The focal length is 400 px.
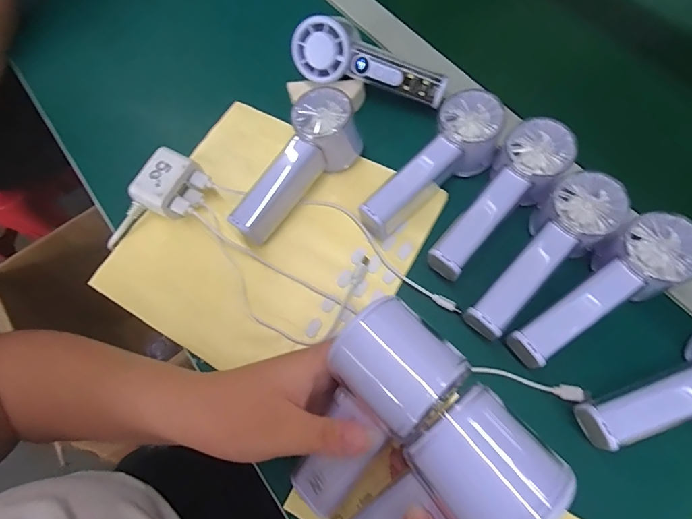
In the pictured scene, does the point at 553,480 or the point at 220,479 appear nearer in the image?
the point at 553,480

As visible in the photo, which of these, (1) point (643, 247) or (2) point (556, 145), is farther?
(2) point (556, 145)

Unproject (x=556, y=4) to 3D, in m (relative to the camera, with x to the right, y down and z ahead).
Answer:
(0.266, -0.323, 0.504)

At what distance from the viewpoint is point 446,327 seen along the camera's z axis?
33.4cm

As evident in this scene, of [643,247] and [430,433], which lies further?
[643,247]

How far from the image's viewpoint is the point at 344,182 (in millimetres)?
401

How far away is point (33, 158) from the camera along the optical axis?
0.732 meters

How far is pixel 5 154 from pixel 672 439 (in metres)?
0.975

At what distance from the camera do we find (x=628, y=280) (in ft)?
0.965

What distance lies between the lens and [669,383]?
274 millimetres

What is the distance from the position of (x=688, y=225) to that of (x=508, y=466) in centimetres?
24.4

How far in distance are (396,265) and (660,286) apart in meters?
0.201

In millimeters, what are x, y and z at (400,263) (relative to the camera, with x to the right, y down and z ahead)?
(49, 4, 358)

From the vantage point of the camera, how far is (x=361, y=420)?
0.743 ft

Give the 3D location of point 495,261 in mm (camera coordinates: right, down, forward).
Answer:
(132, 2, 353)

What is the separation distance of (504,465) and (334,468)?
11.5cm

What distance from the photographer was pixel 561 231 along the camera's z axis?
312 mm

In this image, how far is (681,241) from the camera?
28.8 cm

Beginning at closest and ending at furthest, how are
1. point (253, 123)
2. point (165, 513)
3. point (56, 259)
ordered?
point (165, 513)
point (253, 123)
point (56, 259)

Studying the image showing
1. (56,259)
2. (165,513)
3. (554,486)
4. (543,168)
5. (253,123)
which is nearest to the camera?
(554,486)

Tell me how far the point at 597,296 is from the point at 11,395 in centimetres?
42.5

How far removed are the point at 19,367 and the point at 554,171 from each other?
0.436m

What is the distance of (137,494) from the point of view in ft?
0.904
